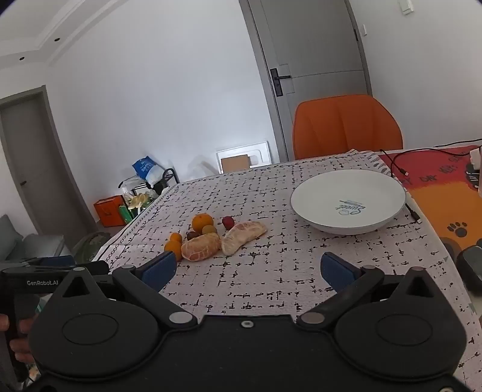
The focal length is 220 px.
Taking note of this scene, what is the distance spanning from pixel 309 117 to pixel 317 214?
58.5 centimetres

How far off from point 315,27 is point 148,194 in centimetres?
215.9

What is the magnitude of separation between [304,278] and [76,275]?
263 mm

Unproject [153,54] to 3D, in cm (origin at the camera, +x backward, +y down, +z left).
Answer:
(-160.6, -131.6, 86.2)

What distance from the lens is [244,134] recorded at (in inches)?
73.36

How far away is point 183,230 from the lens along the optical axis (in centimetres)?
46.3

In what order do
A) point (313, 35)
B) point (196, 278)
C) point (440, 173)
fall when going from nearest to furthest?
1. point (196, 278)
2. point (440, 173)
3. point (313, 35)

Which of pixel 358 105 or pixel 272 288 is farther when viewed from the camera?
pixel 358 105

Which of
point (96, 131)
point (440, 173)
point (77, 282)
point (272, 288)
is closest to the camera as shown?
point (77, 282)

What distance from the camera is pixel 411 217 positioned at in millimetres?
306

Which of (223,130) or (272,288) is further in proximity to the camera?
(223,130)

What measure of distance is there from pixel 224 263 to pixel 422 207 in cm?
37.3

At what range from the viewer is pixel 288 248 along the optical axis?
338mm

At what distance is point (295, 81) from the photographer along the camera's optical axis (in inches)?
62.50

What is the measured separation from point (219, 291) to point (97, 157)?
261.0cm

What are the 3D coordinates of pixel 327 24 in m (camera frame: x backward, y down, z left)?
(-1.303, -1.386, -0.636)

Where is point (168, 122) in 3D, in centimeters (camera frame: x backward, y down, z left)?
(-191.4, -70.7, 73.8)

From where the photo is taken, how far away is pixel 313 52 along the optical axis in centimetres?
144.4

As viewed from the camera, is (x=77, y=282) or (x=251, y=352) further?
(x=77, y=282)

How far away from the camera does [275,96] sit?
1.668 meters

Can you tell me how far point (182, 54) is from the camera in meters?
1.593

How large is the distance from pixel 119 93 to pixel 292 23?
5.670 ft

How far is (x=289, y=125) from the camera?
1.760 metres
